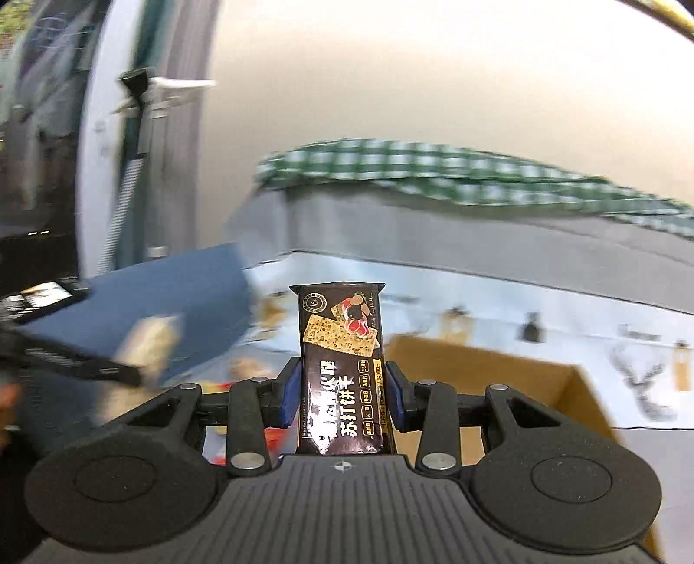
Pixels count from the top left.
**Question:** Pixel column 312, row 240 or the dark biscuit pack at column 343, row 369: which one is nearer the camera?
**Answer:** the dark biscuit pack at column 343, row 369

**Question:** camera to pixel column 598, row 152 distance pls
**Answer:** about 613 mm

**Question:** How far is pixel column 622, row 298 from where the picture was taken?
**Answer:** about 528 mm

**Question:** Nearer to camera: pixel column 347, row 225, or pixel column 207, row 146?
**Answer:** pixel column 347, row 225

